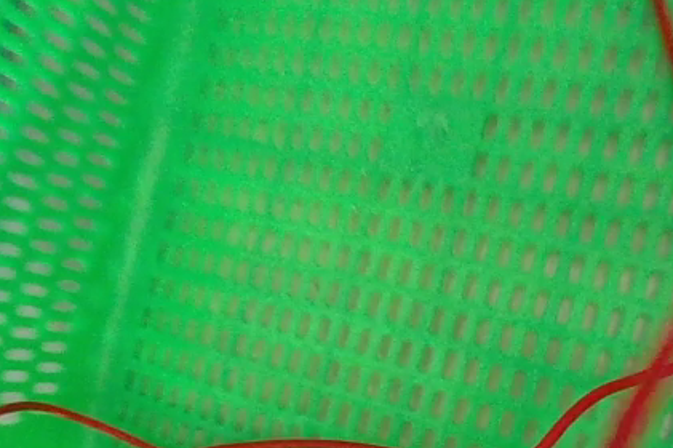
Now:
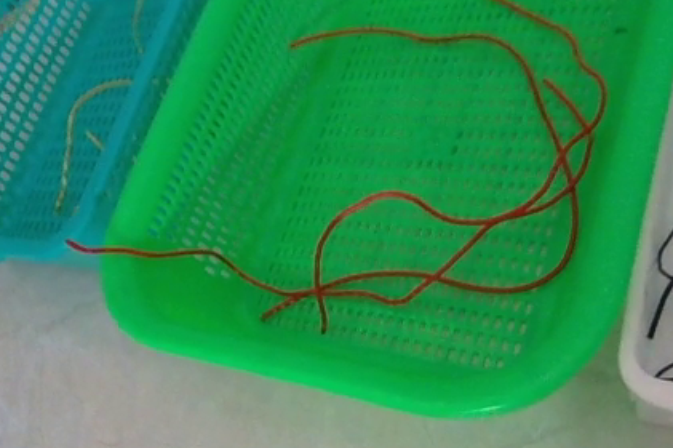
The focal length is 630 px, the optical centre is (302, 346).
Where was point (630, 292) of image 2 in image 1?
out of view
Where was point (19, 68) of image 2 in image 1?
out of view
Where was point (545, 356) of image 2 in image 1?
out of view
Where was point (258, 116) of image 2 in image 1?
[56, 74]
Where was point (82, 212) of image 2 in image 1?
out of view
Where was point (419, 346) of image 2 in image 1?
out of view
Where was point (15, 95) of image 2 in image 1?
out of view
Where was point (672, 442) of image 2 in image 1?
out of view
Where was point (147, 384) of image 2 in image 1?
out of view
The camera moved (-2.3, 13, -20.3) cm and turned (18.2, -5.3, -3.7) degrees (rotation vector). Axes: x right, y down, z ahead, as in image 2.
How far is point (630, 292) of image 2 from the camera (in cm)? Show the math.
Same point in image 1: out of view, so can't triangulate
Depth by eye ≈ 23.8 cm
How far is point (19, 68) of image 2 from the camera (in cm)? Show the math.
Same point in image 1: out of view, so can't triangulate
Depth by eye ≈ 56.1 cm
